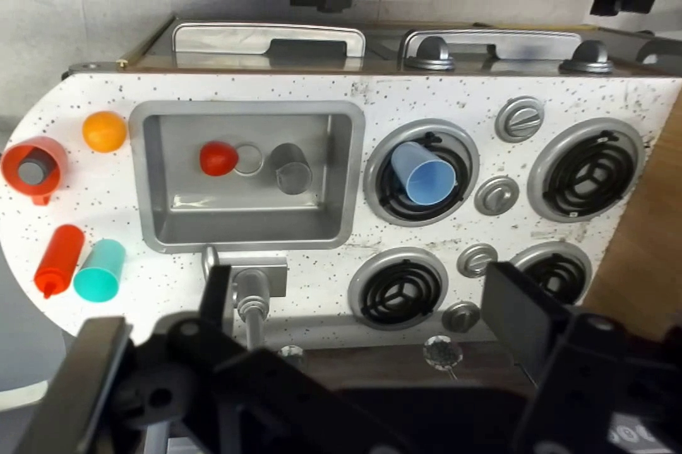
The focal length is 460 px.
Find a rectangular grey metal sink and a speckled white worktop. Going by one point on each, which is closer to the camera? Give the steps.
Rectangular grey metal sink: pixel (249, 107), depth ≈ 48.3 cm
Speckled white worktop: pixel (161, 277), depth ≈ 56.9 cm
Depths: 48.3 < 56.9
Closer: rectangular grey metal sink
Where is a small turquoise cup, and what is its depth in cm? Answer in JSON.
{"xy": [100, 271], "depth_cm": 48.9}
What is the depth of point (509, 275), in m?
0.145
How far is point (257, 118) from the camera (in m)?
0.557
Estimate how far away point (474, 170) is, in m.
0.530
